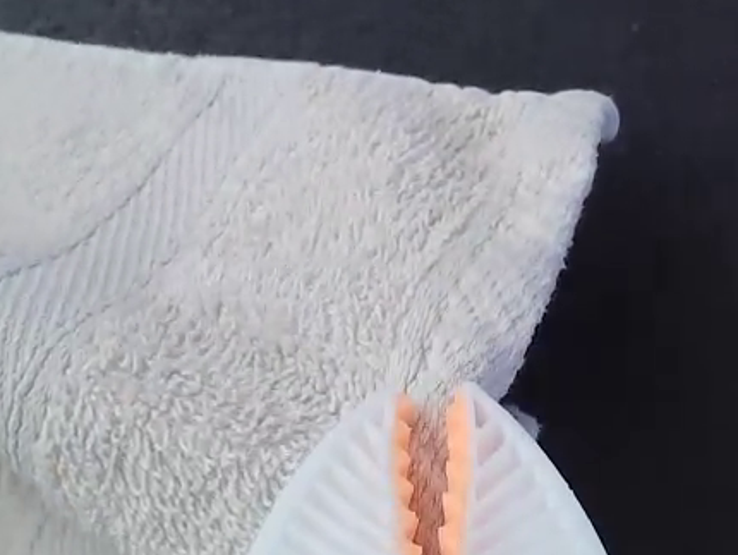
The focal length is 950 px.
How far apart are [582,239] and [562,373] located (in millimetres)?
27

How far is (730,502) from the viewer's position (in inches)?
6.32

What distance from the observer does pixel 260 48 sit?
0.213 m

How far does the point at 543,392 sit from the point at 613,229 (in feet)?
0.115

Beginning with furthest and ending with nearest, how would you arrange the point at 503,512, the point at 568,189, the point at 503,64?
1. the point at 503,64
2. the point at 568,189
3. the point at 503,512

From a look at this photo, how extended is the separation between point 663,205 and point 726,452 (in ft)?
0.167

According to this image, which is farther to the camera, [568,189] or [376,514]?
[568,189]

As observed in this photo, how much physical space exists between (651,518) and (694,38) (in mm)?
101

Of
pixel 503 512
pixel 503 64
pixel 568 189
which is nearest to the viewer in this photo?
pixel 503 512

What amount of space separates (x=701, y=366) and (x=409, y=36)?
95mm

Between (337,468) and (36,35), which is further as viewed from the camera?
(36,35)

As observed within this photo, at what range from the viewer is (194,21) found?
8.68 inches

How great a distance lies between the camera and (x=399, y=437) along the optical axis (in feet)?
0.424

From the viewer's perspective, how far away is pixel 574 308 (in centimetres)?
17.9

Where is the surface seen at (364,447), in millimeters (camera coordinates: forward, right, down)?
(127, -1, 23)

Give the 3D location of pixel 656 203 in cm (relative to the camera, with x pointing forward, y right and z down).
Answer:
(18.1, 5.7, -1.5)

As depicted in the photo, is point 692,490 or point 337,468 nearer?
point 337,468

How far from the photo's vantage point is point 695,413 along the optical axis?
0.549 feet

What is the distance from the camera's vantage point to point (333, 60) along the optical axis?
0.680 feet

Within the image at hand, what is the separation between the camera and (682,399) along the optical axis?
6.64 inches

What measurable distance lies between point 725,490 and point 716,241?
49 millimetres

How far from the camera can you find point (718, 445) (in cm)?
16.4

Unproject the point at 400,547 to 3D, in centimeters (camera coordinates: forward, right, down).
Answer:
(11.3, 0.4, 3.3)
